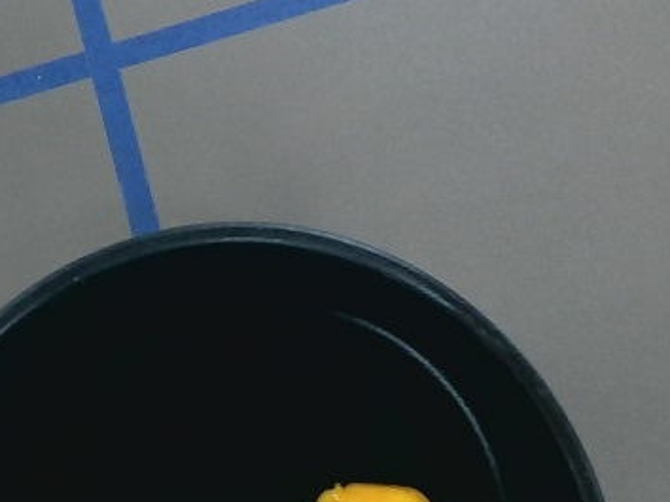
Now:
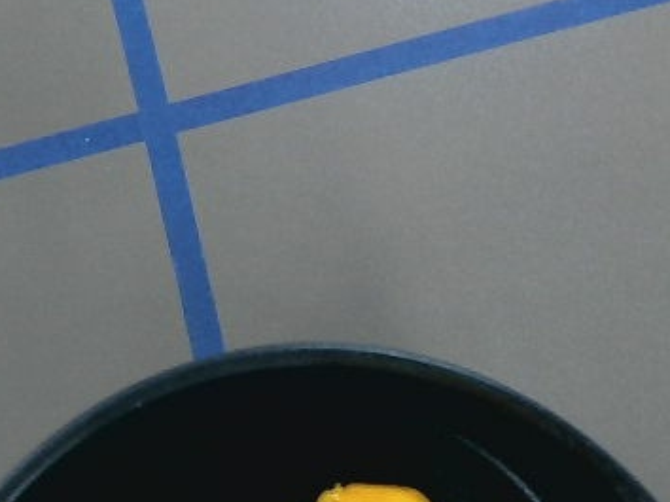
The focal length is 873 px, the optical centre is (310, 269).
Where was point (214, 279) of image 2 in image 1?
[157, 198]
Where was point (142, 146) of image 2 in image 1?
[89, 82]
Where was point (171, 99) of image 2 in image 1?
[114, 39]
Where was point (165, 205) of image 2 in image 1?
[111, 134]
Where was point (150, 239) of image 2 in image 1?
[98, 165]
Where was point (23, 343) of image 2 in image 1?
out of view
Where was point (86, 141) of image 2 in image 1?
[38, 78]
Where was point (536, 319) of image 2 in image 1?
[444, 224]
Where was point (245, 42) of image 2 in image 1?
out of view
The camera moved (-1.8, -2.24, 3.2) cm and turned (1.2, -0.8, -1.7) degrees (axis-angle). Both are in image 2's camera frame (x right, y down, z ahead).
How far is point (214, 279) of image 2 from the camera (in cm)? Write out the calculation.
Same point in image 1: (157, 198)
Lens distortion: small
Without the rotation = (157, 198) rotated by (-1.2, 0.8, 1.7) degrees = (172, 212)
Parallax in y = 212 − 279 = -67 px
Pixels from centre = 212 − 269 = -57 px
Depth = (focal length × move down − pixels from centre × move ahead) ÷ parallax = (873 × (-2.24) − (-57) × 3.2) ÷ (-67) = (-1955.52 − (-182.4)) ÷ (-67) = -1773.12 ÷ (-67) = 26.5 cm
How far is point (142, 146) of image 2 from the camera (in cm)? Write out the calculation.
Same point in image 1: (89, 82)
Lens distortion: small
Without the rotation = (89, 82) rotated by (-1.2, 0.8, 1.7) degrees = (108, 95)
Parallax in y = 95 − 146 = -51 px
Pixels from centre = 95 − 269 = -174 px
Depth = (focal length × move down − pixels from centre × move ahead) ÷ parallax = (873 × (-2.24) − (-174) × 3.2) ÷ (-51) = (-1955.52 − (-556.8)) ÷ (-51) = -1398.72 ÷ (-51) = 27.4 cm
